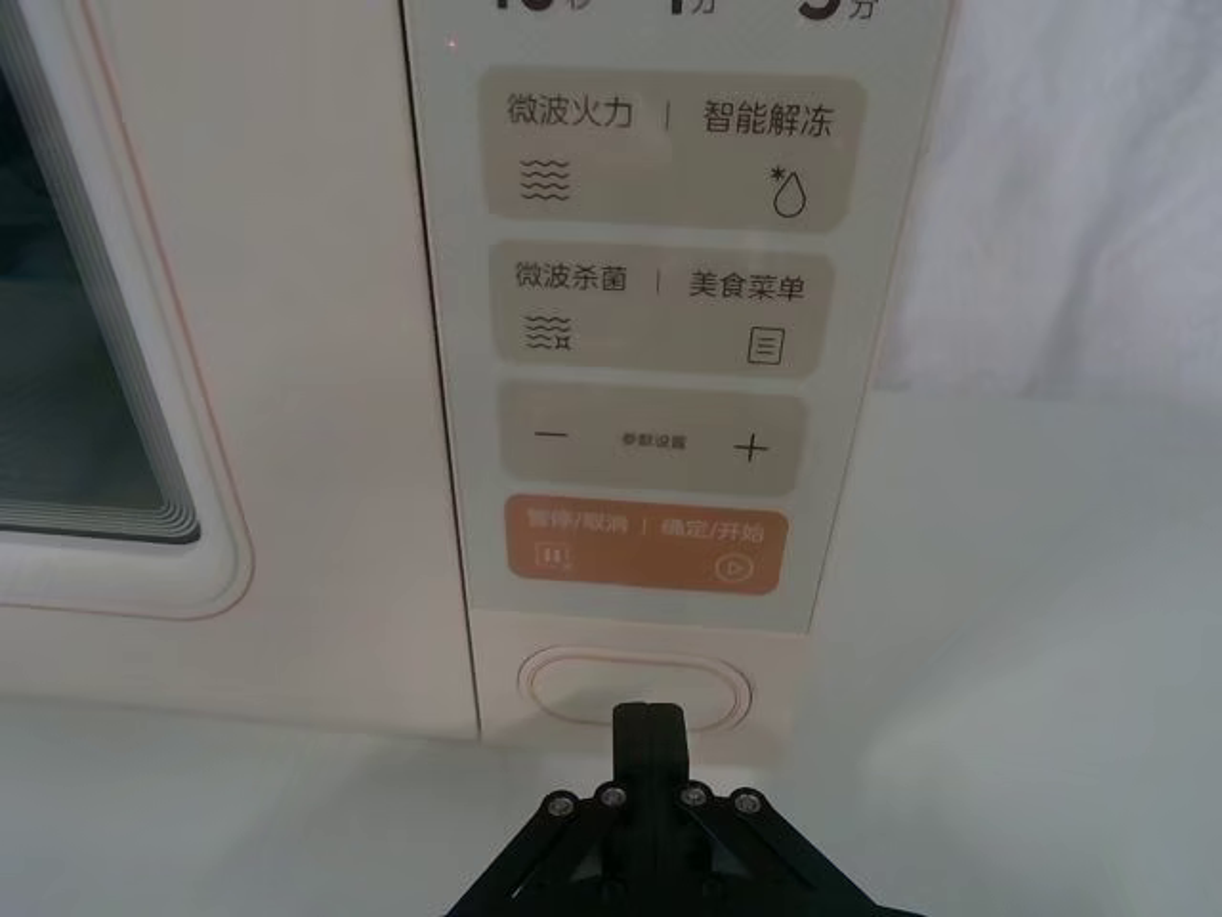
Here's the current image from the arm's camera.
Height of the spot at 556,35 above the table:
18 centimeters.
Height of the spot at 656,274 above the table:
15 centimeters.
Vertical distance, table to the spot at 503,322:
14 centimeters.
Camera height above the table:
19 centimeters.
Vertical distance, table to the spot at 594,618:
7 centimeters.
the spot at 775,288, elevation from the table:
15 centimeters.
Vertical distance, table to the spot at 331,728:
0 centimeters.
